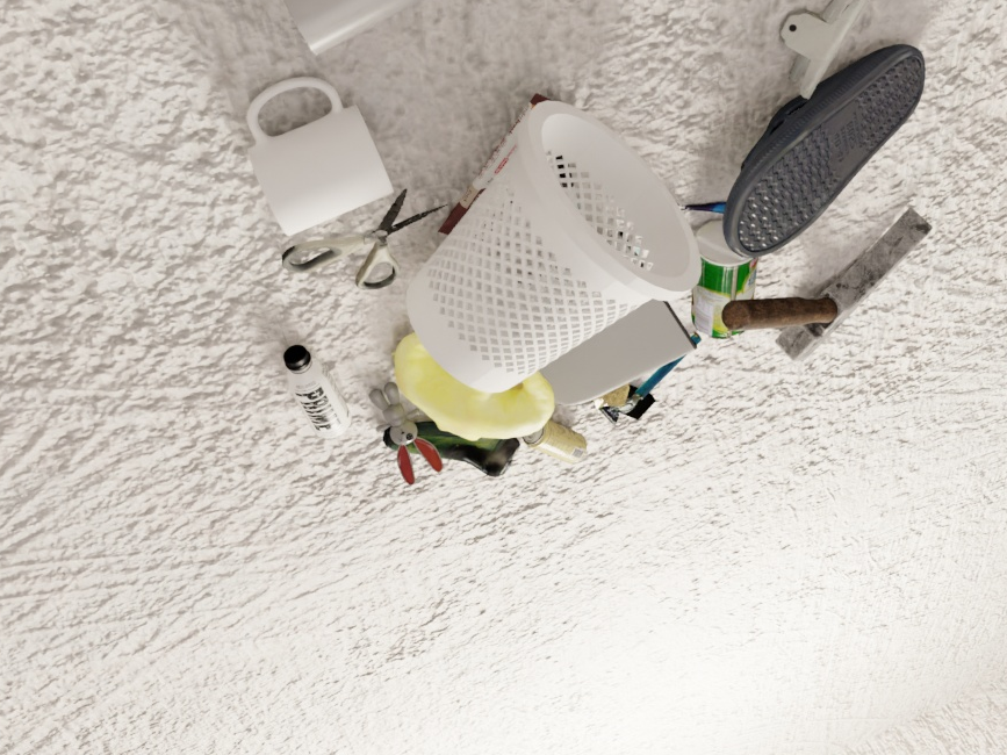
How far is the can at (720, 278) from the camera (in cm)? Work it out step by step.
Edge pixels: (719, 217), (714, 337)
True size ≈ 12.7 cm
Size in pixels = √((719 − 714)² + (337 − 217)²) = 120 px
Focal length ≈ 1070 px
Depth = focal length × true size ÷ size in pixels = 1070 × 12.7 ÷ 120 = 113.2 cm
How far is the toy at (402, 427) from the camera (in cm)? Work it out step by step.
Edge pixels: (373, 389), (414, 482)
True size ≈ 10.7 cm
Size in pixels = √((414 − 373)² + (482 − 389)²) = 102 px
Depth = focal length × true size ÷ size in pixels = 1070 × 10.7 ÷ 102 = 112.2 cm
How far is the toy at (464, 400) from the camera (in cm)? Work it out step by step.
Edge pixels: (393, 361), (553, 412)
True size ≈ 16.8 cm
Size in pixels = √((553 − 393)² + (412 − 361)²) = 168 px
Depth = focal length × true size ÷ size in pixels = 1070 × 16.8 ÷ 168 = 107.0 cm
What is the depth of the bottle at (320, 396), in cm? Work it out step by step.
Edge pixels: (288, 347), (341, 434)
True size ≈ 9.8 cm
Size in pixels = √((341 − 288)² + (434 − 347)²) = 102 px
Depth = focal length × true size ÷ size in pixels = 1070 × 9.8 ÷ 102 = 102.8 cm
